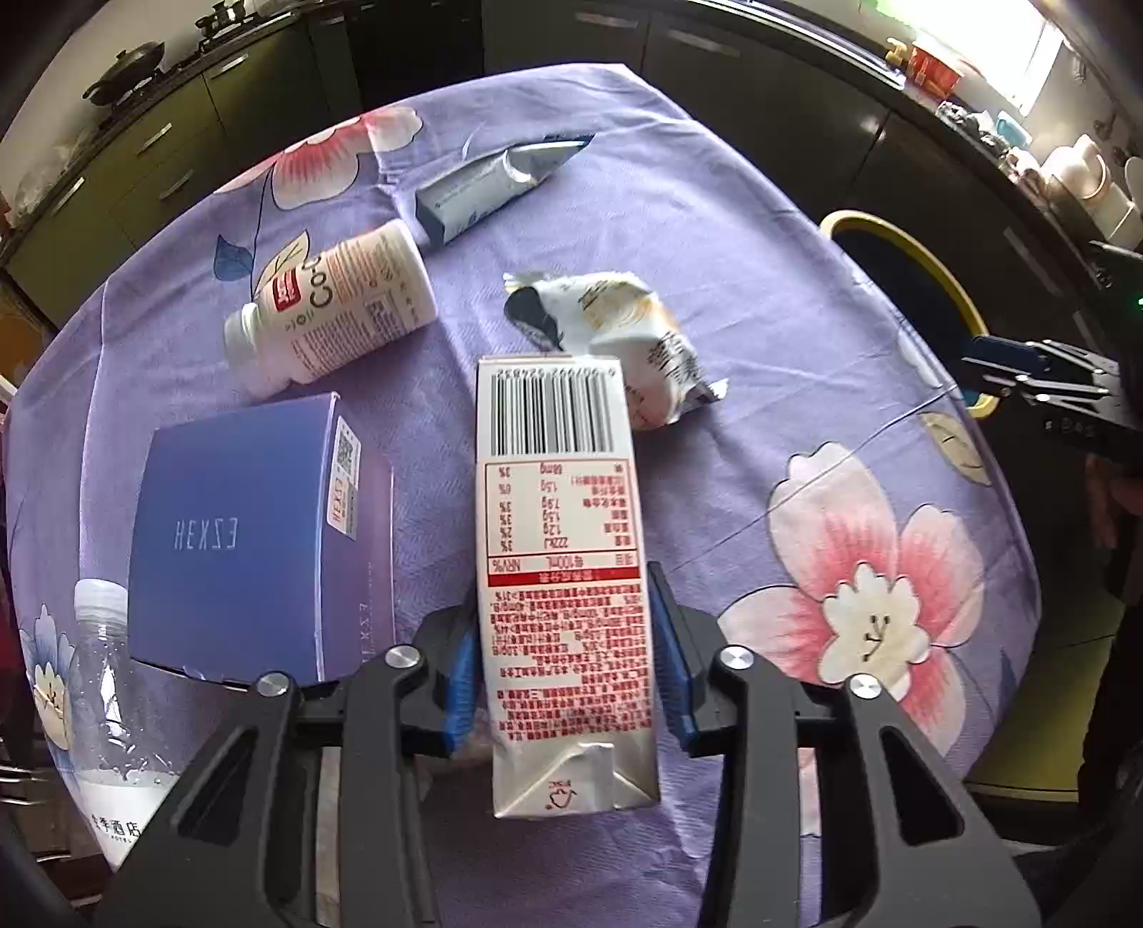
Operator: Looking at the picture, what's the actual width of the carton near <565, 557>? Use cm. No need to be exact. Digits only.
Robot: 4
Operator: How far apart are the carton near <565, 557> and the table near <822, 300> in real space, point to point? Use cm. No need to be exact. Digits only.
Robot: 20
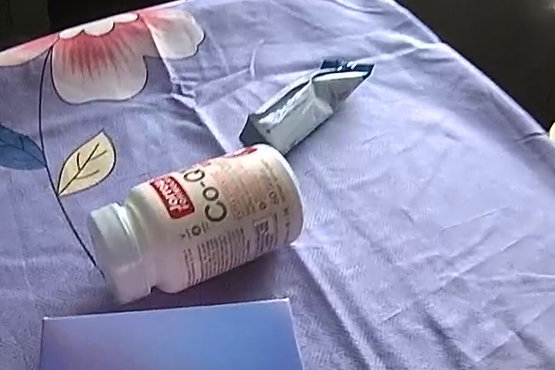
Operator: Looking at the picture, what's the actual width of the white pill bottle near <198, 222>? Use cm. No need to be exact. Digits only.
Robot: 4
Operator: How far apart are the white pill bottle near <198, 222> and the grey pouch near <307, 102> in real space, point to point? Use cm. No need to be exact. Digits only.
Robot: 13
